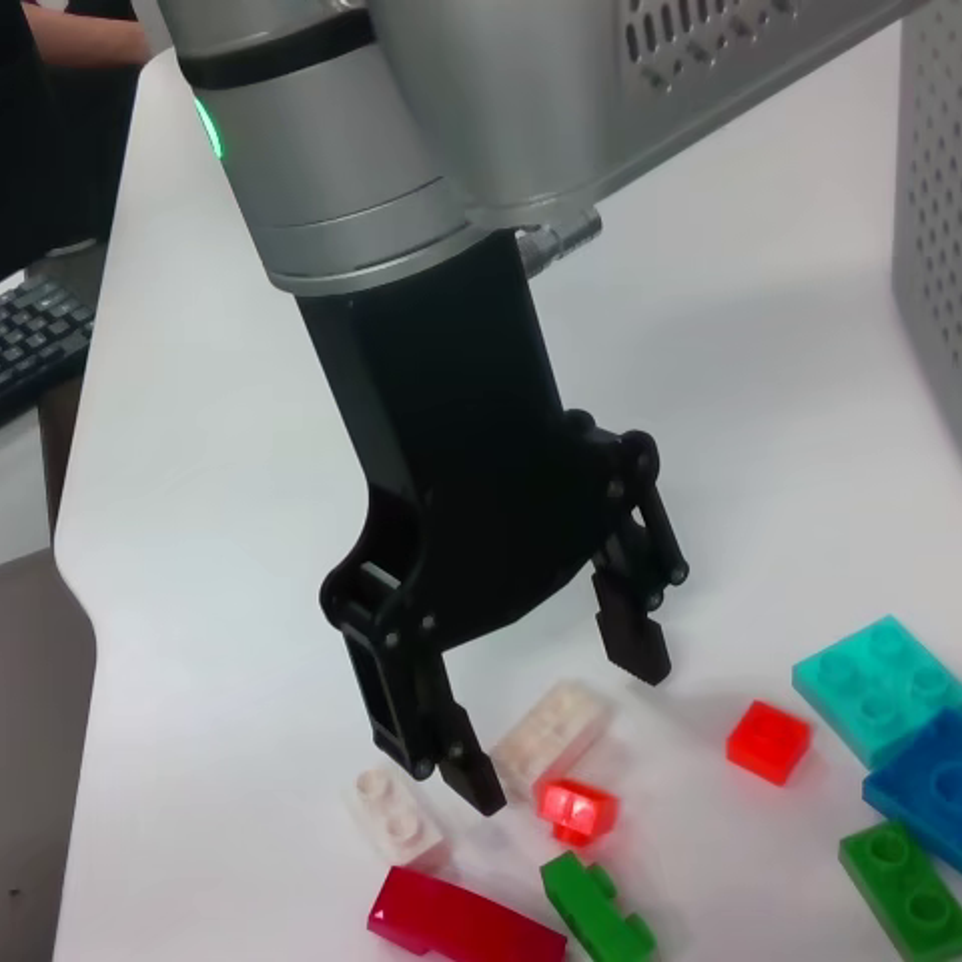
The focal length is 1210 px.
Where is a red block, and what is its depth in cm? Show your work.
Position in the image: (578, 810)
Edges: (535, 798), (611, 828)
Size in pixels = sqrt((611 - 535)^2 + (828 - 798)^2) = 82 px
True size: about 2.1 cm
Distance from the camera = focal length * true size / size in pixels = 1210 * 2.1 / 82 = 31.0 cm
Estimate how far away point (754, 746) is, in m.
0.311
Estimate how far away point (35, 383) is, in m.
0.858
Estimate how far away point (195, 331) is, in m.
0.521
